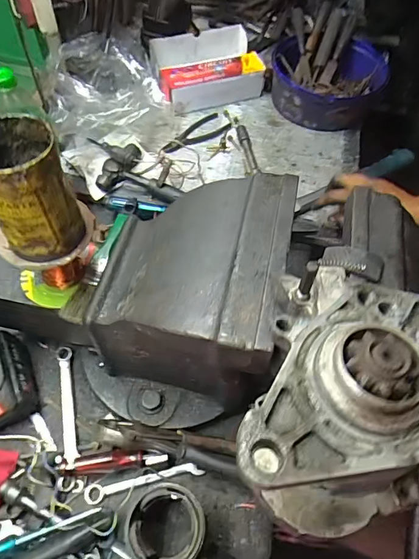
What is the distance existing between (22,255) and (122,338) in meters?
0.130

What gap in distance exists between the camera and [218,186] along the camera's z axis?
439mm

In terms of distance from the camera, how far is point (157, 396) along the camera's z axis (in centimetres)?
52.3

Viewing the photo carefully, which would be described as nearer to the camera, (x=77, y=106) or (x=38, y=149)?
(x=38, y=149)

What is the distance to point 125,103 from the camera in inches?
27.80

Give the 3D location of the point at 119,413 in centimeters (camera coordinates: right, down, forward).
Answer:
(-11.4, 17.0, 52.9)

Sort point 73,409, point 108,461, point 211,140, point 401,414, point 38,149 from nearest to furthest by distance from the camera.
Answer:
1. point 401,414
2. point 38,149
3. point 108,461
4. point 73,409
5. point 211,140

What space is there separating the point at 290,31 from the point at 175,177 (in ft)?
1.739

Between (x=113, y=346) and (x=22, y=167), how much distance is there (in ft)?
0.704

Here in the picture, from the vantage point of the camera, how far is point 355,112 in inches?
32.37

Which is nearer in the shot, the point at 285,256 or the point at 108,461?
the point at 285,256

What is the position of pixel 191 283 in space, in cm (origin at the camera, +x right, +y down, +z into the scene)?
(-1.6, 0.4, 37.3)

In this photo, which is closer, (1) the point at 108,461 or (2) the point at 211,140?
(1) the point at 108,461

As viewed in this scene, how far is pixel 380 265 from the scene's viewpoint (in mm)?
359

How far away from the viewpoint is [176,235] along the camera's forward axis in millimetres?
415

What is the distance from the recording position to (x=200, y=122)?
84.1 cm

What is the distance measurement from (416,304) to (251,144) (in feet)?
2.007

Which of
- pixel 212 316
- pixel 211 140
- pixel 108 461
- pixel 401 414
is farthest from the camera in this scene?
pixel 211 140

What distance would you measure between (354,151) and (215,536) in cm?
69.6

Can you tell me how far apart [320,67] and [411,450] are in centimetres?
85.5

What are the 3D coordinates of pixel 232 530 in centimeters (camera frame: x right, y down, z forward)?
(2.7, 29.6, 49.0)

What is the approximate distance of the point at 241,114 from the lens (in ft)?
2.839

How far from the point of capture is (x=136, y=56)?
810mm
